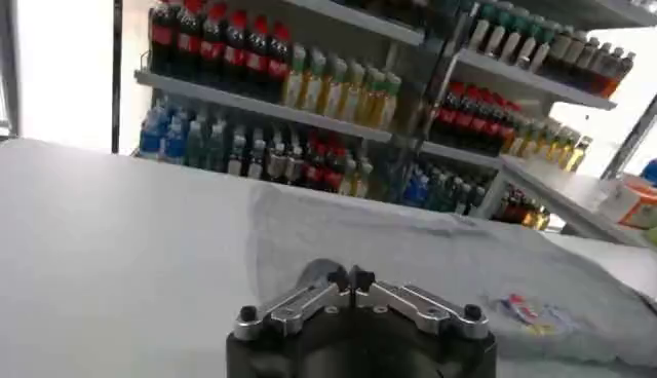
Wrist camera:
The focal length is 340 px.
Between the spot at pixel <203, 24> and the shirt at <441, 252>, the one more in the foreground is the shirt at <441, 252>.
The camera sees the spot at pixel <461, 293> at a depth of 387 mm.
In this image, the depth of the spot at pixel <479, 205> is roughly 1494 mm.
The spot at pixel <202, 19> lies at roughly 1041 mm from the camera.
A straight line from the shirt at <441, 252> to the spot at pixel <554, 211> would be 796 mm long.
